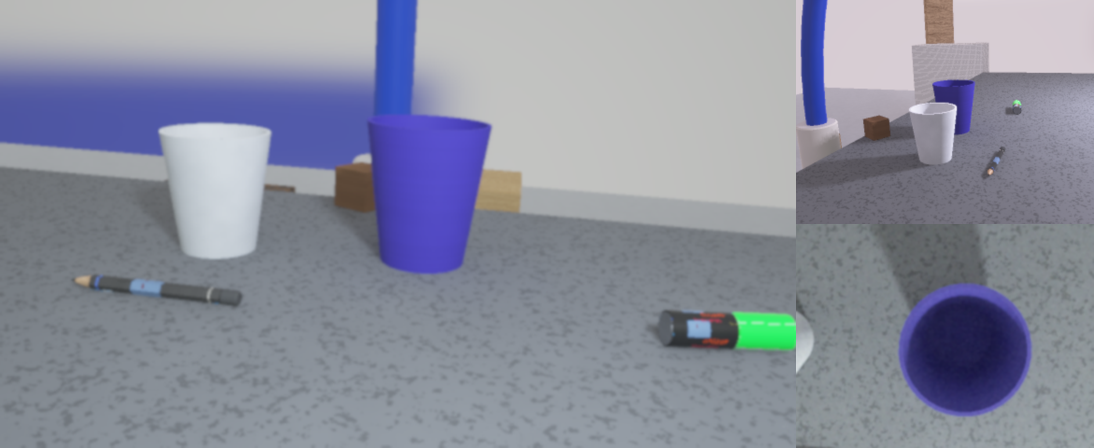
In this picture, how far from the camera is the cup at 964,350?
Options: 41.4 cm | 20.9 cm | 29.4 cm | 58.4 cm
41.4 cm

Where along the depth axis is the point at 1054,398, counting from the camera?
Options: 42.4 cm | 78.9 cm
42.4 cm

Is the camera more than 80 cm away from the point at 954,431?
Options: No | Yes
No

Can you tell how far the point at 833,301 is from the camera?
Options: 104.6 cm | 25.9 cm | 65.7 cm | 41.2 cm
41.2 cm

Find the distance between the point at 892,236 and the camera.
Options: 57.8 cm | 40.7 cm
40.7 cm

Tell me the distance between the point at 833,301 and the cup at 964,350.
Options: 6.4 cm | 12.5 cm
12.5 cm

Does the point at 1018,267 fall at a range of less than 20 cm from the camera?
Options: Yes | No
No

depth from camera for the point at 1066,328
Options: 90.0 cm | 41.8 cm
41.8 cm

